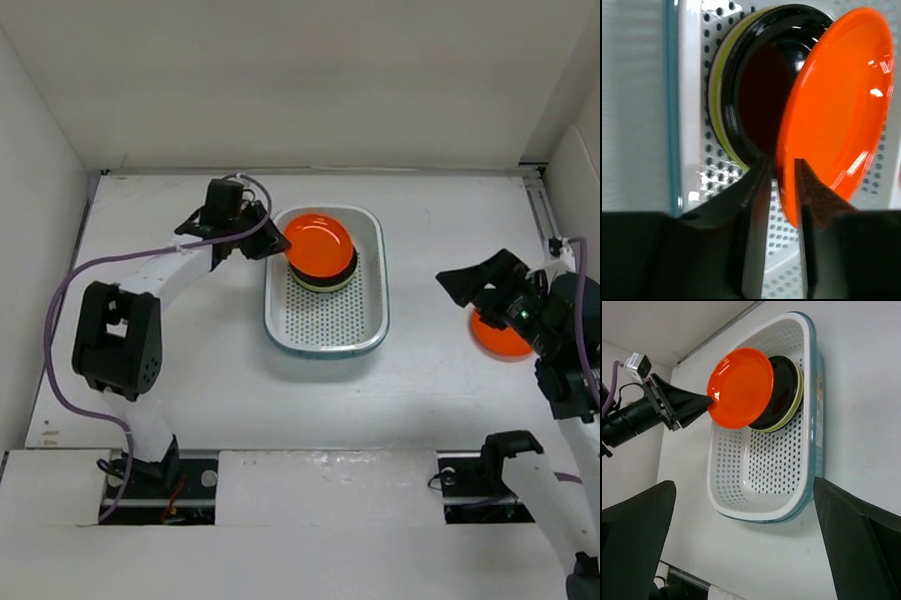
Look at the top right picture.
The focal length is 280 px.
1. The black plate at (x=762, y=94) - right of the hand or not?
no
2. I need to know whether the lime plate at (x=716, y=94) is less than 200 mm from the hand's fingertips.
yes
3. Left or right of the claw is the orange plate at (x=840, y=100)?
right
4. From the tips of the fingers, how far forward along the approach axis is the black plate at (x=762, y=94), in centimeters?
8.0
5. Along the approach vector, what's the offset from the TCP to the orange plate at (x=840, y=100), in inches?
2.5
